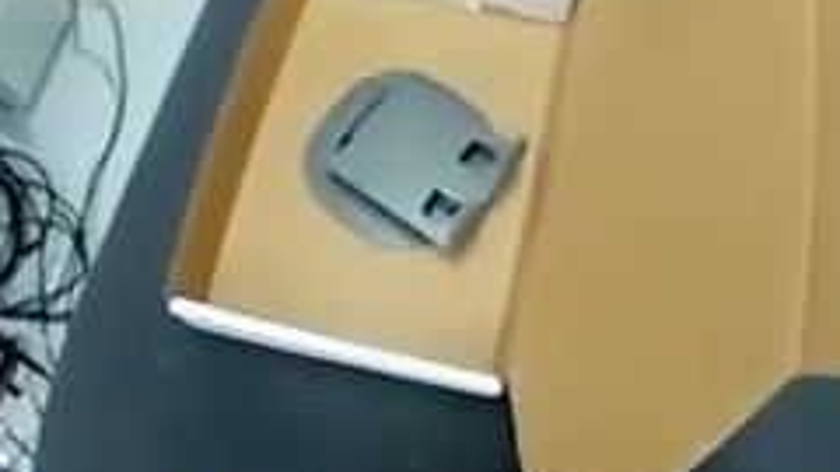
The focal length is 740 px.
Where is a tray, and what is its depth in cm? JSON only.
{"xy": [236, 138], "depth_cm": 32.6}
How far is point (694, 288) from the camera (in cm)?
19.9
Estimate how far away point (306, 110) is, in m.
0.350
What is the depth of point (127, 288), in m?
0.327
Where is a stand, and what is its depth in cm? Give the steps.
Location: (411, 148)
Opposite edges: (358, 225), (461, 97)
Apparent span = sqrt((461 - 358)^2 + (225 - 97)^2) = 164 px
Real span: about 7.6 cm
Depth = focal length * real span / apparent span = 740 * 7.6 / 164 = 34.3 cm
